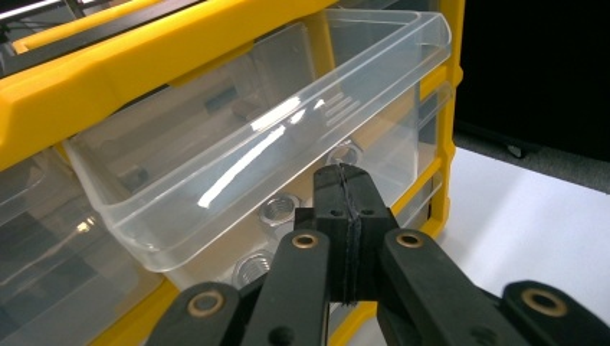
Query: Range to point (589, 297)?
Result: Roughly 29.3cm
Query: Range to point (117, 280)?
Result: Roughly 12.8cm
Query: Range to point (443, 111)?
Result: Roughly 27.4cm
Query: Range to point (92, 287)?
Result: Roughly 12.2cm
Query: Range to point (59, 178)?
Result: Roughly 9.7cm
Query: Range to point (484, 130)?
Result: Roughly 119.2cm
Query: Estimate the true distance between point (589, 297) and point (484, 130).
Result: Roughly 103.0cm
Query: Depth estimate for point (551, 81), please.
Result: Roughly 91.9cm
